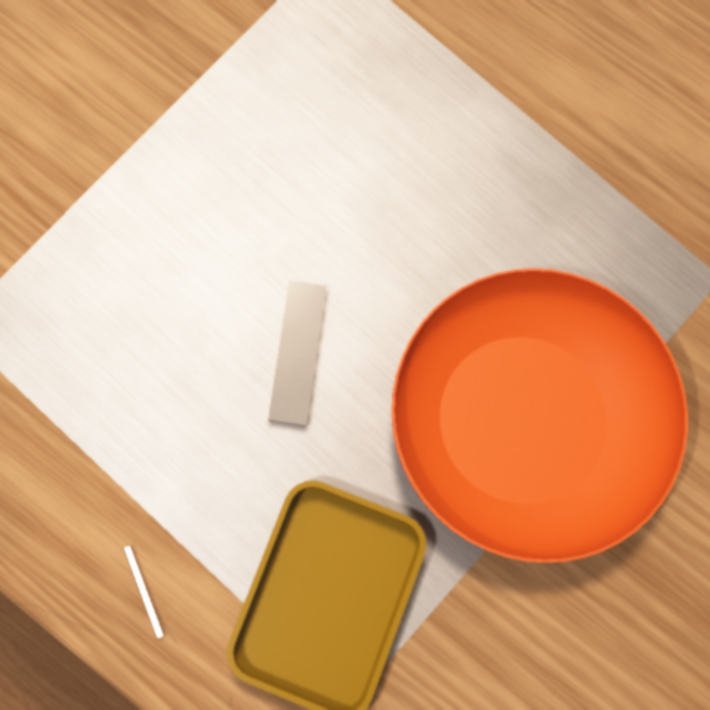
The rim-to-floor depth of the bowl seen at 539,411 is 31 millimeters.
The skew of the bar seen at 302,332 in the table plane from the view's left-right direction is 82 degrees.
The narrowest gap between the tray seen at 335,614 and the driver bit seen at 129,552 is 30 millimeters.
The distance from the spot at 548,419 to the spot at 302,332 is 124 millimeters.
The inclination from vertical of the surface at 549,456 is 90 degrees.
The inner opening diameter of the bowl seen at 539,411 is 130 millimeters.
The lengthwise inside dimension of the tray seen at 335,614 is 89 millimeters.
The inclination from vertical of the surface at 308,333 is 90 degrees.
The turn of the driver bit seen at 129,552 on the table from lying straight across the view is 67 degrees.
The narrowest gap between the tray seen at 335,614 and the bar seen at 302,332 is 27 millimeters.
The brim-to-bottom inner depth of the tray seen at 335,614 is 15 millimeters.
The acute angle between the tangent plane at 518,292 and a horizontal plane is 51 degrees.
